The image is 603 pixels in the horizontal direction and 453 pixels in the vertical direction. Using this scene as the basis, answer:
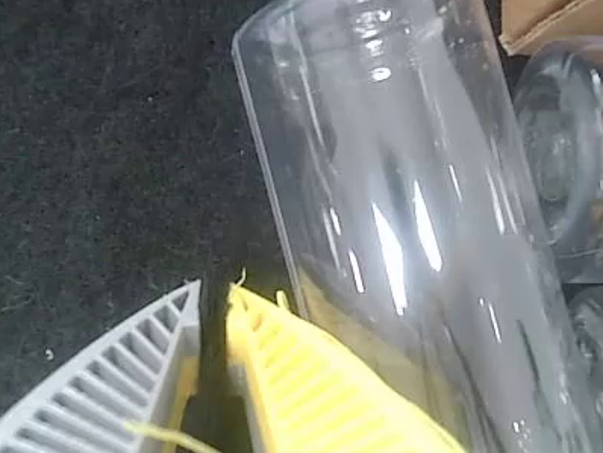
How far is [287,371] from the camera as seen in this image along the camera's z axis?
105 mm

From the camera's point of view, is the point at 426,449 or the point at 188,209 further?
the point at 188,209

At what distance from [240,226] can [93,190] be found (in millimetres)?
29

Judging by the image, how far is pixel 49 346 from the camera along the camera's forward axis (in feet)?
0.430

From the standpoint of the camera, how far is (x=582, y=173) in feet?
0.373

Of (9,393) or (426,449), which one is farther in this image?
(9,393)

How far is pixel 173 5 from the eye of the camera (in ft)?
0.444

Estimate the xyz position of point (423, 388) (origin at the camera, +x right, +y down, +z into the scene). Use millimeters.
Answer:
(19, 25, 110)

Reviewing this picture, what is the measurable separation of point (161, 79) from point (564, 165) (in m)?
0.076

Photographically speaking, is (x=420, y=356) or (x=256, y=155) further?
(x=256, y=155)

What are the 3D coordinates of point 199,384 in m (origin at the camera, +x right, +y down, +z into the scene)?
(-0.019, 0.029, 0.129)

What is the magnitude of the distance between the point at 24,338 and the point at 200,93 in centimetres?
5.8

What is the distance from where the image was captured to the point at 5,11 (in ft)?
0.437

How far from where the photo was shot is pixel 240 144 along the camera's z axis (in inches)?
5.33

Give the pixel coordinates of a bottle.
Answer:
(417, 258)

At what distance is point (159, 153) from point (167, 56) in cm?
1.9

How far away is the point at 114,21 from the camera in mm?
134

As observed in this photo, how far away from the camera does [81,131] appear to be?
13.3 cm
